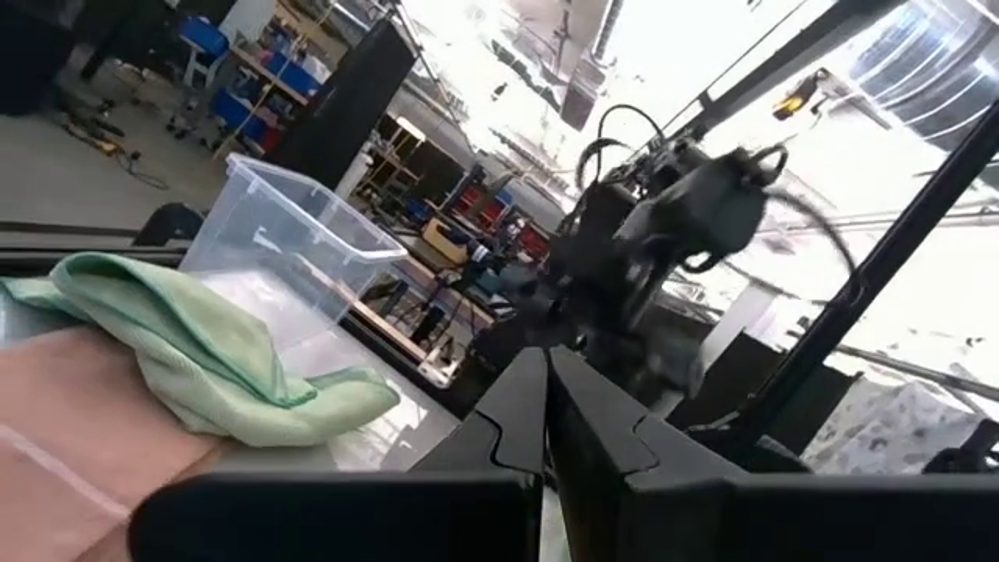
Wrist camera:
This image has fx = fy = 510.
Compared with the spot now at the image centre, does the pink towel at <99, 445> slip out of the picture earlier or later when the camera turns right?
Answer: earlier
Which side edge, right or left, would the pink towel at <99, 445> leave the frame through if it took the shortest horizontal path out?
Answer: left
